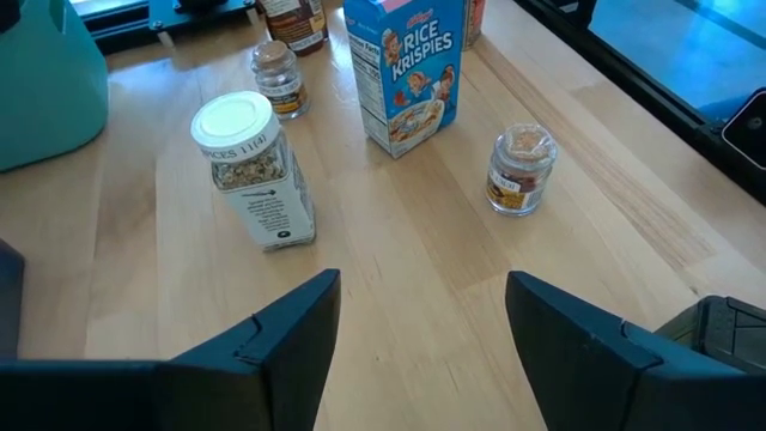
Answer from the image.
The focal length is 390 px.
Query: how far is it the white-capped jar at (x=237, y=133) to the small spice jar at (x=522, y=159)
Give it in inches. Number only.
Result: 6.7
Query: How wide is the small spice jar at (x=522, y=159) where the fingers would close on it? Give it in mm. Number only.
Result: 39
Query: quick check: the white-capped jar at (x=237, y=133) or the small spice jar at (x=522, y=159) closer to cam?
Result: white-capped jar
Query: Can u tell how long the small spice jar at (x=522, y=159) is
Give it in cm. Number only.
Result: 6.5
